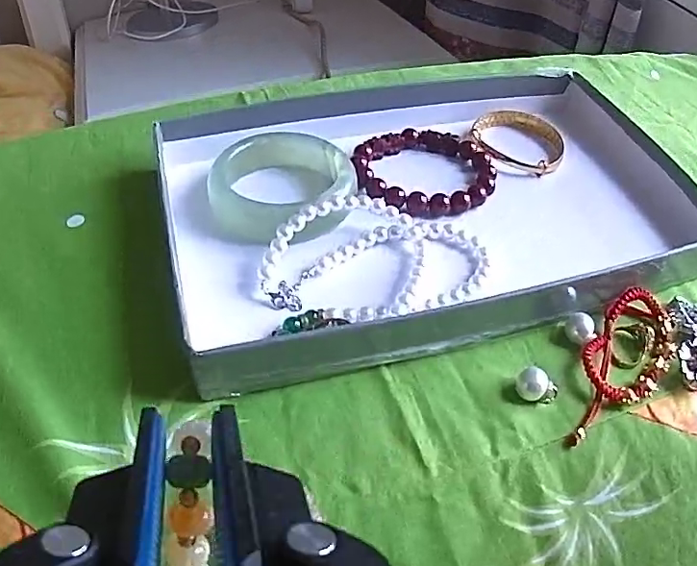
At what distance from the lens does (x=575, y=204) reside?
1.086 ft

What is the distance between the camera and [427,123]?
370 millimetres

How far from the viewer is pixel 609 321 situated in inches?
10.39

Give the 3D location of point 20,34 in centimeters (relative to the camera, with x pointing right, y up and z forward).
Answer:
(-53.9, 43.9, 84.1)

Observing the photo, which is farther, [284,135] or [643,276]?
[284,135]

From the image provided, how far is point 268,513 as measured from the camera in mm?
87

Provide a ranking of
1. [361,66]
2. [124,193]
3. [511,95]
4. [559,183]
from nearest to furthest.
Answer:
[124,193], [559,183], [511,95], [361,66]

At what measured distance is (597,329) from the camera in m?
0.27

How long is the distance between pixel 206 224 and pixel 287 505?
22.8cm

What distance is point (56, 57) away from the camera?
826 mm

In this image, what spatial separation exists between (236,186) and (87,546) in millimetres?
269

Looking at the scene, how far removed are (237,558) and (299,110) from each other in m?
0.30

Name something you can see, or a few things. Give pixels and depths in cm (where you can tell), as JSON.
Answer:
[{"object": "green bedspread", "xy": [528, 482], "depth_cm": 21.4}, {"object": "white pearl necklace", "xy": [375, 265]}, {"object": "gold bangle", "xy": [519, 142]}, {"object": "jade bangle", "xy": [281, 181]}, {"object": "grey tray", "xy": [461, 337], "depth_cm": 24.9}, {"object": "dark red bead bracelet", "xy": [425, 171]}]

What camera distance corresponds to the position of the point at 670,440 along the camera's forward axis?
8.98 inches

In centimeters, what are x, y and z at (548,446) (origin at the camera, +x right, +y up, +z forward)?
(8.4, -6.4, 22.6)

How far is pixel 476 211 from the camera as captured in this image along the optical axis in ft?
1.05

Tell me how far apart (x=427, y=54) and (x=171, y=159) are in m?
0.58

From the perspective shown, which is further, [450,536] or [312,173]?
[312,173]
